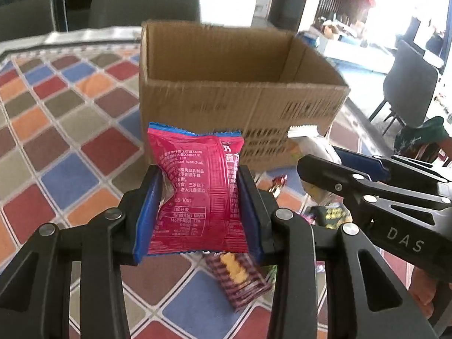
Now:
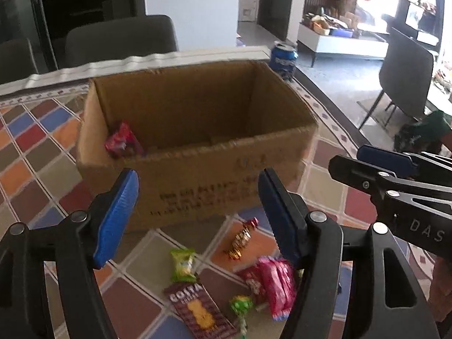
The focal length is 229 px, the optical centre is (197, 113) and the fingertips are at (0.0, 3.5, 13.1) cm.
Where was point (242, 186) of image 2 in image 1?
[283, 136]
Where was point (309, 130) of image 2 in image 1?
[344, 90]
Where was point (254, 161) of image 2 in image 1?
[300, 108]
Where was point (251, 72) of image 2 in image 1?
[287, 44]
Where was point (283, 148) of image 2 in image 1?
[324, 100]
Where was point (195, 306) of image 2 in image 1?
[228, 259]
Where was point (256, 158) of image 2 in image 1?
[303, 105]
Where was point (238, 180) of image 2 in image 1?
[281, 129]
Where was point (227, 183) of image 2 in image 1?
[272, 129]
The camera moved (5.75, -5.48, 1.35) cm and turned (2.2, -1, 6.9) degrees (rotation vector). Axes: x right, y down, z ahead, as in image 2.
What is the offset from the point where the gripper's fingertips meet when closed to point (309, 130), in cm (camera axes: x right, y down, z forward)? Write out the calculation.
In image 1: (344, 90)
Lens distortion: too large to triangulate
Depth by eye ≈ 20.2 cm
Right of the camera ≈ 10.8 cm
Down from the camera ≈ 1.7 cm
From the fingertips = (right, down, depth) − fingertips = (10.8, 1.7, 20.2) − (0.0, 3.5, 13.1) = (10.8, -1.8, 7.1) cm
Between the fingers? no
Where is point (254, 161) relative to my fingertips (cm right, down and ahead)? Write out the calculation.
In image 1: (300, 108)
Lens distortion: small
Corrected for the turn = (300, 108) rotated by (-2.2, 1, -6.9) degrees = (304, 104)
Disparity in y = 104 − 161 = -57 px
Pixels from centre = 104 − 113 = -9 px
Depth = (focal length × move down − pixels from centre × move ahead) ÷ disparity = (229 × (-5.48) − (-9) × 1.35) ÷ (-57) = (-1254.92 − (-12.15)) ÷ (-57) = -1242.77 ÷ (-57) = 21.8 cm
Right of the camera ≈ 5.7 cm
Down from the camera ≈ 4.8 cm
From the fingertips = (right, down, depth) − fingertips = (5.7, 4.8, 21.8) − (0.0, 3.5, 13.1) = (5.7, 1.3, 8.7) cm
Between the fingers? no
